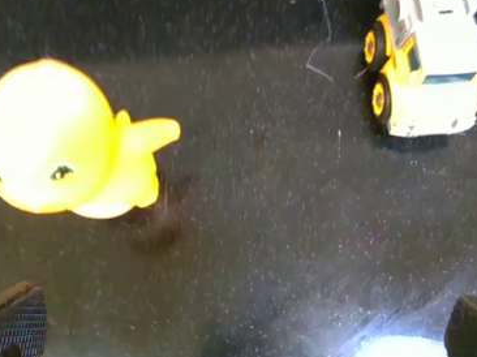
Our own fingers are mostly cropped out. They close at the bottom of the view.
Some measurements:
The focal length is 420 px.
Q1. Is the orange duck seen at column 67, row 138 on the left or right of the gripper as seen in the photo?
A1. left

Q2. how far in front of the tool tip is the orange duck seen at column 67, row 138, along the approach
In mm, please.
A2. 98

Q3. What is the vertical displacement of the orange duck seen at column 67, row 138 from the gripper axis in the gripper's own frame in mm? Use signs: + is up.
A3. 11

